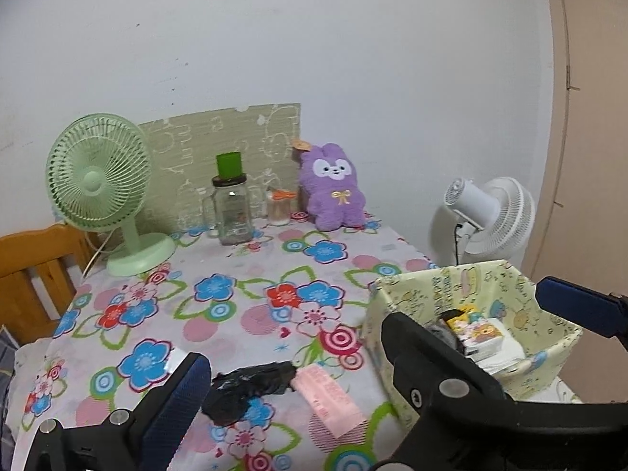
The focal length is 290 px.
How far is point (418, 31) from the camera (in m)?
0.584
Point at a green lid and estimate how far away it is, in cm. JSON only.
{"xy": [229, 165], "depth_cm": 52.0}
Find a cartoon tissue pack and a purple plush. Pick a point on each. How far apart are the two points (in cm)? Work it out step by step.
Cartoon tissue pack: at (480, 333), depth ~ 28.0 cm
Purple plush: at (332, 197), depth ~ 62.2 cm
Difference across the image ~ 27.4 cm
Depth difference = 62.2 - 28.0 = 34.2 cm
Distance = sqrt(difference across the image**2 + depth difference**2) = sqrt(27.4**2 + 34.2**2) = 43.8 cm
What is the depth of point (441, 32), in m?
0.596
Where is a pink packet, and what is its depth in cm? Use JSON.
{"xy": [330, 400], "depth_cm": 27.6}
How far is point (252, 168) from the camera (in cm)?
66.2
